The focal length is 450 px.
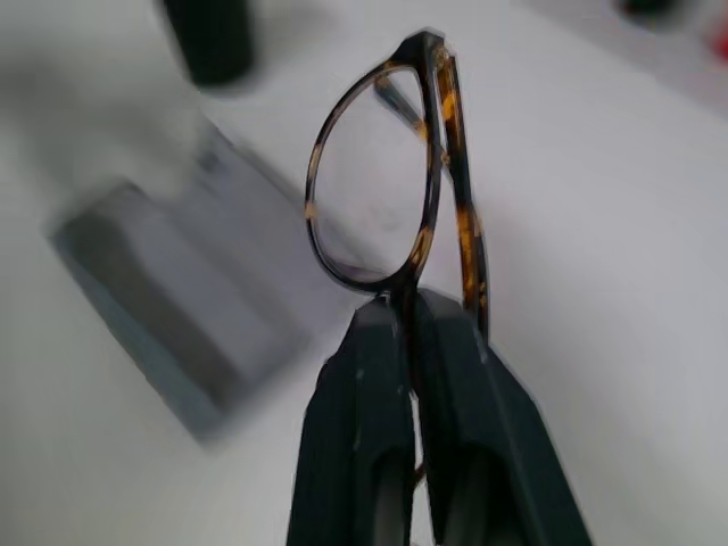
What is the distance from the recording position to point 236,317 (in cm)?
23.7

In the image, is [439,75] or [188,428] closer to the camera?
[439,75]

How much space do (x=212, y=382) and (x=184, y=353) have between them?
22 mm

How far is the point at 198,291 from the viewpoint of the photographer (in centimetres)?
24.5

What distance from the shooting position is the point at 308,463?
0.059 m

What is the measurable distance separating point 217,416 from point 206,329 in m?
0.046

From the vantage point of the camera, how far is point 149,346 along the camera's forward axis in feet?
0.754

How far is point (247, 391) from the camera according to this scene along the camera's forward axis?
21.9cm

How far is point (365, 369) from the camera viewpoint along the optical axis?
6.7cm

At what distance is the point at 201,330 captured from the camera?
0.762 feet

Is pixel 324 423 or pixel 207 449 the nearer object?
pixel 324 423

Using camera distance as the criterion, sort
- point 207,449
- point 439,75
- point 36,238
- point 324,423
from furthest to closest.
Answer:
point 36,238 → point 207,449 → point 439,75 → point 324,423

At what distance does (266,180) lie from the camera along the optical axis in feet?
0.939

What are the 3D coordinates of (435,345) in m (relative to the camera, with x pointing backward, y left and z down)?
(-0.071, -0.012, 0.012)

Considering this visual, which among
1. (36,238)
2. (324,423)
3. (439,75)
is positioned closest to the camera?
(324,423)

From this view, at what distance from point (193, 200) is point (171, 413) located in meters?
0.132

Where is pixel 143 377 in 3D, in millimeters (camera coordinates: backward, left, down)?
(-223, 108, 53)

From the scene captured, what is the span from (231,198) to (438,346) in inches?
9.30

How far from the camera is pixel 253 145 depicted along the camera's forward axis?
30.4cm

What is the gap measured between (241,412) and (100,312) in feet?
0.324

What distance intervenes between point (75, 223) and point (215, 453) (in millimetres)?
170

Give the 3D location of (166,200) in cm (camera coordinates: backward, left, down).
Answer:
(-28.1, 12.1, -4.5)
